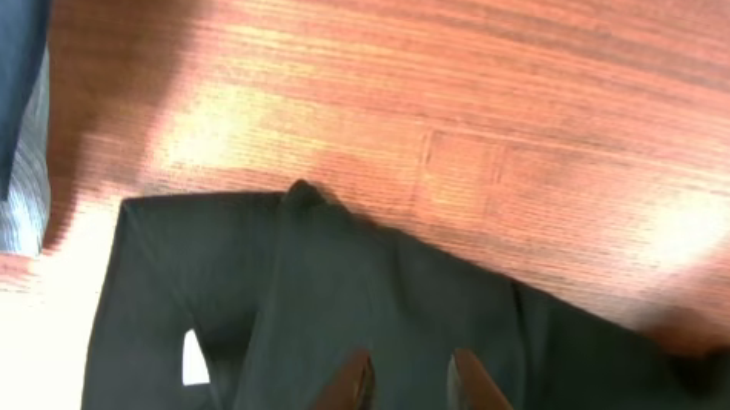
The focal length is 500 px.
How far away does pixel x=443, y=283 sit from the point where this was shot?
[A] 411 mm [B] 739 mm [C] 228 mm
Answer: [C]
Depth of pixel x=62, y=6 from the viewer?
[A] 212 mm [B] 889 mm [C] 104 mm [D] 434 mm
Answer: [A]
What's the range from the camera to pixel x=169, y=235?
[A] 388 mm [B] 223 mm [C] 673 mm
Answer: [B]
From this vantage point, how far off is pixel x=36, y=194?
[A] 308 mm [B] 201 mm
Answer: [B]
what depth is pixel x=295, y=384 at
[A] 225 mm [B] 443 mm
Answer: [A]
What's the depth of pixel x=203, y=188 in this frame?
[A] 124 mm [B] 38 mm [C] 69 mm [D] 224 mm
Answer: [D]
Find the distance between pixel x=352, y=175 and the camera.
[A] 34 mm [B] 64 mm [C] 228 mm [D] 121 mm
Answer: [C]
